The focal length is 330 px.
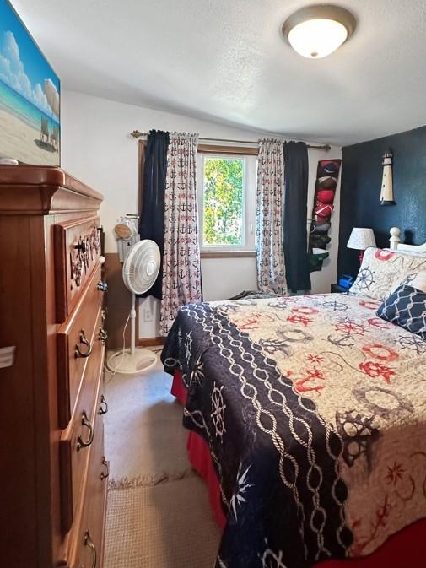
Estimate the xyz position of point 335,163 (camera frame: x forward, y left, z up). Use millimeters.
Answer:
(3802, -1404, 1390)

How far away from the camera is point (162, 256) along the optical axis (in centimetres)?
341

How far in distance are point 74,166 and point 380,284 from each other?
300cm

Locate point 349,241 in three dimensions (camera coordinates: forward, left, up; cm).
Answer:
(350, -143, 45)

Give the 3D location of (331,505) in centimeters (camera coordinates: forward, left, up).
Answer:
(112, -39, -72)

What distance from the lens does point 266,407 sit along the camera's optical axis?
125 centimetres

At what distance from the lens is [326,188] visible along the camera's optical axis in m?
3.85

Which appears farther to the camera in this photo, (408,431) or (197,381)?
(197,381)

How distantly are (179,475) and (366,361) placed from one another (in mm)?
1183

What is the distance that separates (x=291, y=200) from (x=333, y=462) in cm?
305

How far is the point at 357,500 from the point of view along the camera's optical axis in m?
1.16

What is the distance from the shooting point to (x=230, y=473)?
124 cm

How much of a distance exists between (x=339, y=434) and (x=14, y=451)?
3.22ft

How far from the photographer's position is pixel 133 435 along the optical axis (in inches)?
86.7

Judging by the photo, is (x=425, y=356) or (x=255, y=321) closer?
(x=425, y=356)

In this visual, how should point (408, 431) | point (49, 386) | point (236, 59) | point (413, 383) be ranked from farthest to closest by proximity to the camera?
point (236, 59) → point (413, 383) → point (408, 431) → point (49, 386)

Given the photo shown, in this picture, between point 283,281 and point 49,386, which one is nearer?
point 49,386

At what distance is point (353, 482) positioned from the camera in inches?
45.3

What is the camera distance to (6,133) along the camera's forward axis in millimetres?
1120

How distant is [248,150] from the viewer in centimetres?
363

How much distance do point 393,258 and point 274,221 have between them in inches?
52.6

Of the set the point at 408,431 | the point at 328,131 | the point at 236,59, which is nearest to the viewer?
the point at 408,431

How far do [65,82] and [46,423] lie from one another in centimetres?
320
